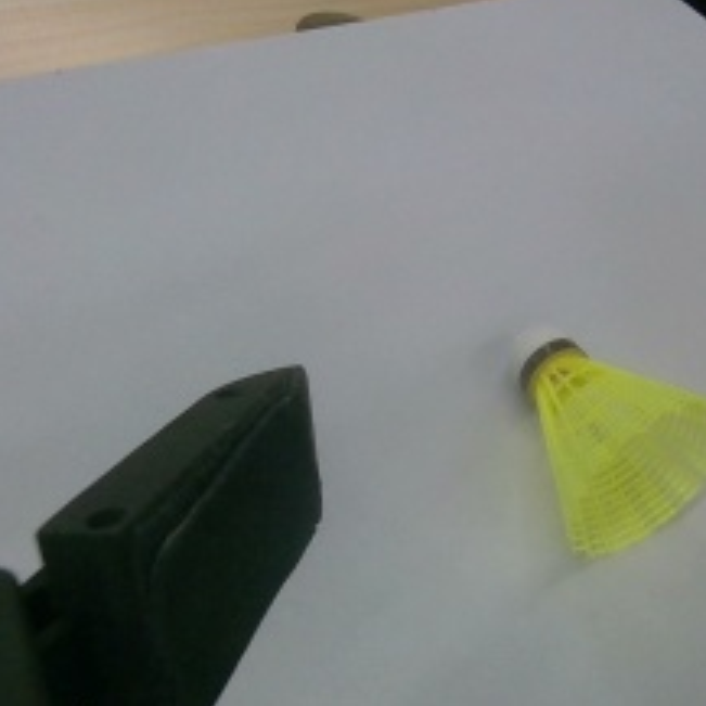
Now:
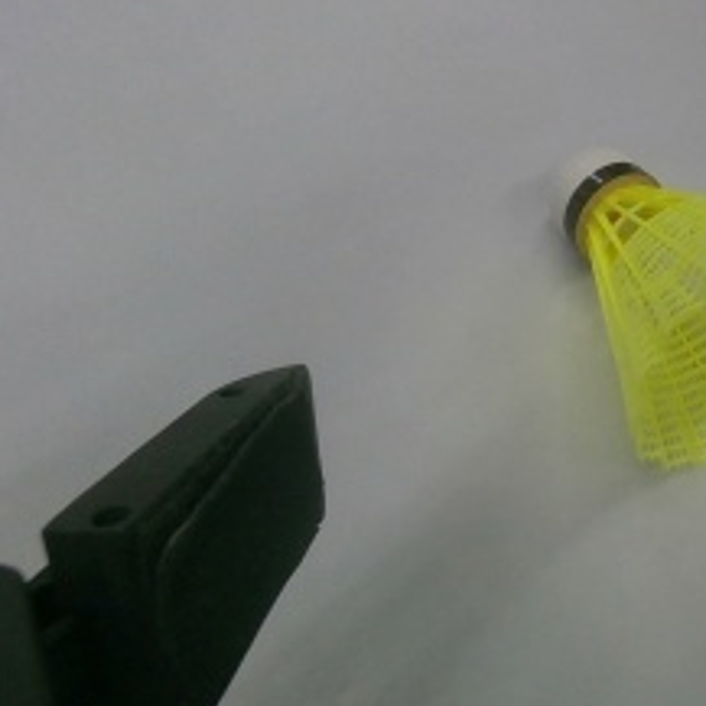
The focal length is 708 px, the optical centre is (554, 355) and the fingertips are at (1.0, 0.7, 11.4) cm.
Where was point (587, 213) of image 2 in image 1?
[536, 374]
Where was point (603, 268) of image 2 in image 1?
[548, 419]
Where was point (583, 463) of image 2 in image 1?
[531, 554]
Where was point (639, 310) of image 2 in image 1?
[571, 442]
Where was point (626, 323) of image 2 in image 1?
[562, 450]
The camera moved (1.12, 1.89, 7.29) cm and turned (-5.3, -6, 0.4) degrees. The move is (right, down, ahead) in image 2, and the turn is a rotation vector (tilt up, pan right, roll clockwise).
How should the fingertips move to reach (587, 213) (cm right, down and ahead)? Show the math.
Match in image 1: (536, 374)
Lens distortion: small
Without the rotation = (536, 374) rotated by (5.3, 6, -0.4) degrees = (610, 308)
Shift in y = 308 − 213 = 95 px
Pixels from centre = 308 − 355 = -47 px
Depth = (focal length × move down − pixels from centre × move ahead) / shift = (708 × 1.89 − (-47) × 7.29) / 95 = (1338.12 − (-342.63)) / 95 = 1680.75 / 95 = 17.7 cm
Right of the camera = (x − centre x) × depth / focal length = (587 − 554) × 17.7 / 708 = 0.8 cm
Down from the camera = (y − centre y) × depth / focal length = (213 − 355) × 17.7 / 708 = -3.6 cm
From the fingertips = (right, down, depth) − fingertips = (0.8, -3.6, 17.7) − (1.0, 0.7, 11.4) = (-0.2, -4.3, 6.3) cm
Between the fingers? no
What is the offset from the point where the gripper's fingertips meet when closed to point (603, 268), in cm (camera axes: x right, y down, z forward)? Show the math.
Match in image 1: (548, 419)
Lens distortion: small
Without the rotation = (548, 419) rotated by (5.3, 6, -0.4) degrees = (622, 353)
Shift in y = 353 − 268 = 85 px
Pixels from centre = 353 − 355 = -2 px
Depth = (focal length × move down − pixels from centre × move ahead) / shift = (708 × 1.89 − (-2) × 7.29) / 85 = (1338.12 − (-14.58)) / 85 = 1352.7 / 85 = 15.9 cm
Right of the camera = (x − centre x) × depth / focal length = (603 − 554) × 15.9 / 708 = 1.1 cm
Down from the camera = (y − centre y) × depth / focal length = (268 − 355) × 15.9 / 708 = -2.0 cm
From the fingertips = (right, down, depth) − fingertips = (1.1, -2.0, 15.9) − (1.0, 0.7, 11.4) = (0.1, -2.7, 4.5) cm
Between the fingers? no
